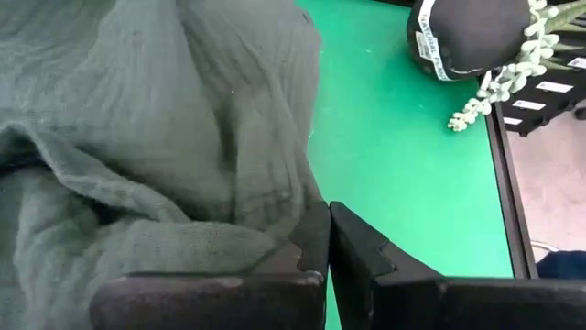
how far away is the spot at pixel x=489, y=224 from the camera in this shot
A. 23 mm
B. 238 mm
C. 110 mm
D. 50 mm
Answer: B.
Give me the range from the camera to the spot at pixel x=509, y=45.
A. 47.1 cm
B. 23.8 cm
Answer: B.
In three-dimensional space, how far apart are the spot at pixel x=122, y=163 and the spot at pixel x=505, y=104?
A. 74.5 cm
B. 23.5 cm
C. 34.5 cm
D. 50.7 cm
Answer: D.
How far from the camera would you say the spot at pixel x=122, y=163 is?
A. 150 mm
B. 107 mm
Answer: A.
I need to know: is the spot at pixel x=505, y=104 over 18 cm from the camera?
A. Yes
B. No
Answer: A.
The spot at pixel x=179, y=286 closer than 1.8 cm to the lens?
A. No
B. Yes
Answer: A.
